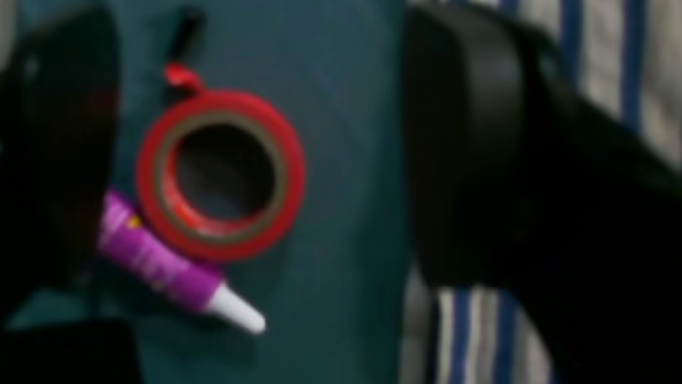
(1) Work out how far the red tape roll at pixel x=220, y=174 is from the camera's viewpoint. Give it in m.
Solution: ~0.201 meters
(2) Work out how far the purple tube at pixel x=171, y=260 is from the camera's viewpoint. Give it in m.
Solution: ~0.194 meters
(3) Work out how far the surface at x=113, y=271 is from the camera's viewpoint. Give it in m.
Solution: ~0.209 meters
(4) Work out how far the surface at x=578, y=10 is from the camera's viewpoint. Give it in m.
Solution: ~0.191 meters
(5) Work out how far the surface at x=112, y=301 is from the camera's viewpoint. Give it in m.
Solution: ~0.211 meters
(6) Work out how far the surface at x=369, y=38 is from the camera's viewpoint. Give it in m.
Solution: ~0.194 meters
